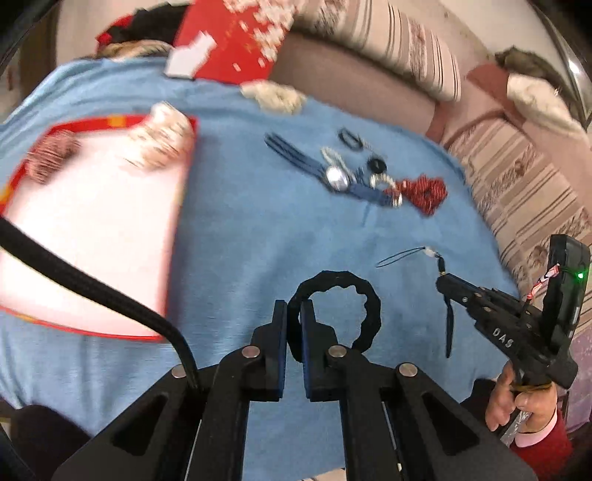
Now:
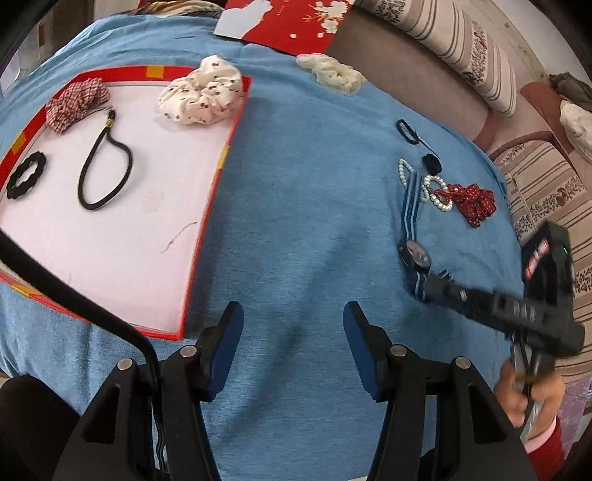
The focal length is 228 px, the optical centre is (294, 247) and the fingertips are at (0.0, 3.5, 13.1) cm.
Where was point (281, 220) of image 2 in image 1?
[234, 239]
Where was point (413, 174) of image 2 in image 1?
[357, 178]
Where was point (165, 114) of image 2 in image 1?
[129, 161]
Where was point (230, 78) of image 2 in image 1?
[179, 124]
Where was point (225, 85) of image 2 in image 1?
[176, 130]
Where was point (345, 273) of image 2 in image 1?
[294, 276]
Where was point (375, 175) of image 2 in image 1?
[318, 186]
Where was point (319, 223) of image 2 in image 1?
[267, 236]
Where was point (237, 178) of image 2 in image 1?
[193, 209]
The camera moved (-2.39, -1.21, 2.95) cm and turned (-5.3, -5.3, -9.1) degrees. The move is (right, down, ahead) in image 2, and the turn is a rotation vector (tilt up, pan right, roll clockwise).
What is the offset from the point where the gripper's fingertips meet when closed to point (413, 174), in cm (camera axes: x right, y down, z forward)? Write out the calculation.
Same point in image 1: (357, 178)
Lens distortion: too large to triangulate
Depth ≈ 27.5 cm
Right of the camera ≈ 16.6 cm
Down from the camera ≈ -10.2 cm
Offset = (right, down, depth) − fingertips = (16.6, -10.2, 27.5) − (0.0, 3.5, 13.1) = (16.6, -13.7, 14.4) cm
Would closing now pinch that exact spot? no
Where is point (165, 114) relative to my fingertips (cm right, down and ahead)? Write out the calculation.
Same point in image 1: (129, 161)
Lens distortion: too large to triangulate
Depth ≈ 16.4 cm
Right of the camera ≈ -12.3 cm
Down from the camera ≈ -12.7 cm
Offset = (right, down, depth) − fingertips = (-12.3, -12.7, 16.4) − (0.0, 3.5, 13.1) = (-12.3, -16.2, 3.3) cm
Would closing now pinch that exact spot? no
